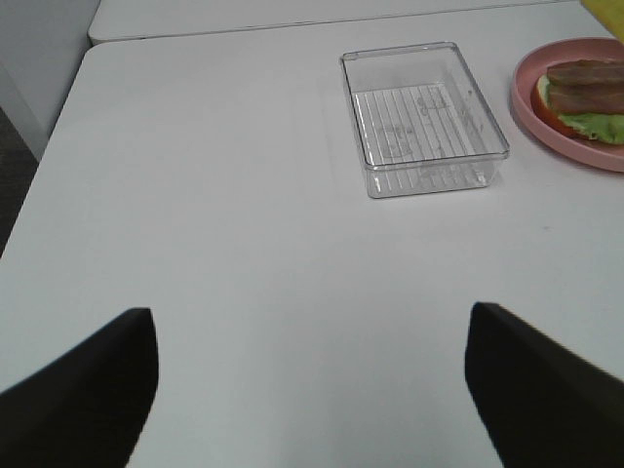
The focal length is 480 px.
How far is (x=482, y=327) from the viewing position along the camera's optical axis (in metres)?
0.111

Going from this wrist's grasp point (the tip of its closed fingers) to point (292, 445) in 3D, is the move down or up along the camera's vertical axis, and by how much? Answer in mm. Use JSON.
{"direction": "down", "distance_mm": 127}

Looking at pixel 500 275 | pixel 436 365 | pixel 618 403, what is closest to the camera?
pixel 618 403

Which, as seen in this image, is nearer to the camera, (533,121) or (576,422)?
(576,422)

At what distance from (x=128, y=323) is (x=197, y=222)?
1.205 feet

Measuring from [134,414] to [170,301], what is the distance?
1.037ft

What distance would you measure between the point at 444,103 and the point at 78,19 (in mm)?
516

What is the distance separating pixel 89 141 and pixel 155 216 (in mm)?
153

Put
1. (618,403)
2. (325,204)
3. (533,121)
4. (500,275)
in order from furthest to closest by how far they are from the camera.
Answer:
1. (533,121)
2. (325,204)
3. (500,275)
4. (618,403)

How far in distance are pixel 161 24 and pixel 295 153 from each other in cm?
35.2

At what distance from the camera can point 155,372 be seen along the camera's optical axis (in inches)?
4.71

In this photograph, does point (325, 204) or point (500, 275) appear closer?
point (500, 275)

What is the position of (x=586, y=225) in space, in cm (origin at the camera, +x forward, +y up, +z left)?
(44.0, -1.2, -25.0)

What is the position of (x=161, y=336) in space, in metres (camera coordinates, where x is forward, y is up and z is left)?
(0.389, -0.100, 0.120)

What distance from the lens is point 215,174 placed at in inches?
19.99

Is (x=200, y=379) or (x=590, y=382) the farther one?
(x=200, y=379)

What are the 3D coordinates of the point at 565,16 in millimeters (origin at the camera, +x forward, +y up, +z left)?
(672, 272, -353)

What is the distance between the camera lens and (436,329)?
381 mm

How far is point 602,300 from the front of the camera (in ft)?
1.279

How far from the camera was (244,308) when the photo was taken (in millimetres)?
402

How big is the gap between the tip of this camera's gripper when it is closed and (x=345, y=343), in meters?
0.267

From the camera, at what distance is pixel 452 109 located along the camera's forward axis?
0.556m

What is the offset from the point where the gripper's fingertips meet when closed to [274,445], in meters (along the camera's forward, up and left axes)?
(0.211, -0.127, 0.024)

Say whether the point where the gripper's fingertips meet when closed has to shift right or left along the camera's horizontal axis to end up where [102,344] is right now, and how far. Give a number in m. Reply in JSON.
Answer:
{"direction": "left", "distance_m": 0.041}

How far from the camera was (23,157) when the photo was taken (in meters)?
0.590

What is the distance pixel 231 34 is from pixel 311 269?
41.7cm

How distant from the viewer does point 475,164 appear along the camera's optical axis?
1.501 ft
